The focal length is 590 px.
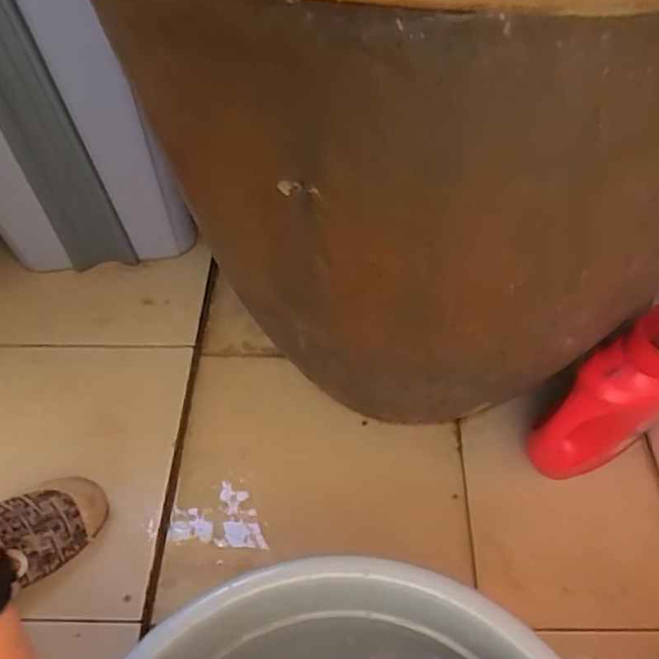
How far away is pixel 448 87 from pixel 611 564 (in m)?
0.500

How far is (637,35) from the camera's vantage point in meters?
0.213

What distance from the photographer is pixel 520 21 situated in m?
0.208

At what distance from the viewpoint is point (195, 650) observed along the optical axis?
0.426 meters

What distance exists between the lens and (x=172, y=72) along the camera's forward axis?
0.995 feet

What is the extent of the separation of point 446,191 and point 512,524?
1.363ft

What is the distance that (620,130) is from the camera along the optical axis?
250mm

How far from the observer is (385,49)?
224 millimetres

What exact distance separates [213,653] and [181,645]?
31 millimetres

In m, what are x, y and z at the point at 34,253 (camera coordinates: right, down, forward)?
(-0.371, -0.095, 0.760)

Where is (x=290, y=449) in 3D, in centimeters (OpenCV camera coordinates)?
(-4.3, 13.2, 64.6)

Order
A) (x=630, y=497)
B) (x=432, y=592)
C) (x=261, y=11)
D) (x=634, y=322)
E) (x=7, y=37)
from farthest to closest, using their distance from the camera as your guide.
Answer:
1. (x=630, y=497)
2. (x=7, y=37)
3. (x=634, y=322)
4. (x=432, y=592)
5. (x=261, y=11)

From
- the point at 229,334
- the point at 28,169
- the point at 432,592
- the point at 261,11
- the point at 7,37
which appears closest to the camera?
the point at 261,11

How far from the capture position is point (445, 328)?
0.372 m

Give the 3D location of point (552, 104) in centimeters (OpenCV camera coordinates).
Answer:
(8.9, -8.9, 23.9)

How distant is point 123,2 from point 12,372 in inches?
21.30

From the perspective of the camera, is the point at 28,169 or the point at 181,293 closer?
the point at 28,169

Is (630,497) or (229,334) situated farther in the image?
(229,334)

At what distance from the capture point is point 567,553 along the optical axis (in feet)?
1.836

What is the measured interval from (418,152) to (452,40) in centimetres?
5.4

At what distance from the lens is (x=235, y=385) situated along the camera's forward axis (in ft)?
2.253

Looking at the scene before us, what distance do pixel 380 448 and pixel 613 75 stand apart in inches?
18.48
